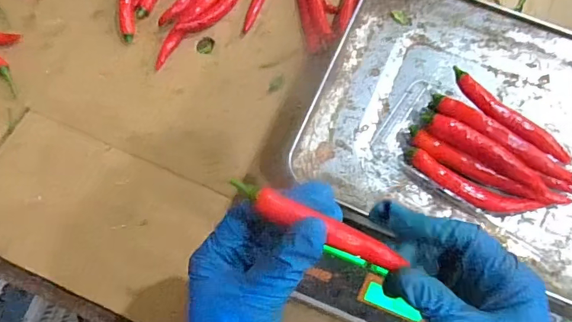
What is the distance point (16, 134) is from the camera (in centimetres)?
48.3

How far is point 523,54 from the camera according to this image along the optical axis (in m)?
0.410

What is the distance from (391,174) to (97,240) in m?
0.303

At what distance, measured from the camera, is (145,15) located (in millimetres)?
523

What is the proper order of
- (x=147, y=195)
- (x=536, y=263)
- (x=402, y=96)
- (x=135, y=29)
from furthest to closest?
(x=135, y=29) > (x=147, y=195) > (x=402, y=96) > (x=536, y=263)

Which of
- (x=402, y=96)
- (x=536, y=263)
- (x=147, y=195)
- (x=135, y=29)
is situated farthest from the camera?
(x=135, y=29)

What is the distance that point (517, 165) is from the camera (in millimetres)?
351

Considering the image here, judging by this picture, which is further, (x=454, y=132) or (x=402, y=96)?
(x=402, y=96)

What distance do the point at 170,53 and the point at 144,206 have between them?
0.606 feet

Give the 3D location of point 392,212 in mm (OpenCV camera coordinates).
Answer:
(65, 31, 265)

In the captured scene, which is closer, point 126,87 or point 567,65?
point 567,65

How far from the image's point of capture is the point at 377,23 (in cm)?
41.9

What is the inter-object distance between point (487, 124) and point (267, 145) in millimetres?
230

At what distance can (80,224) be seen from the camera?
453 mm

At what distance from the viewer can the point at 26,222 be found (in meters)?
0.449

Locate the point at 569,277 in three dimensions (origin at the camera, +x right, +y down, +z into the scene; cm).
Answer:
(22.9, 9.4, 35.0)

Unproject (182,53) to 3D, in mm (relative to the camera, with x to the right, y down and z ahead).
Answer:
(-123, -128, 518)

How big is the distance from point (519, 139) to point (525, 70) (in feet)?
0.310

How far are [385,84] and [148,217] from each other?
0.917 feet

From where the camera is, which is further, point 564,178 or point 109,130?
point 109,130

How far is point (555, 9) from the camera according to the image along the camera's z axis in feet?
1.753

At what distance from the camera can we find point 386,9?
42.2 cm

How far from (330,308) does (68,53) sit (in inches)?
16.30
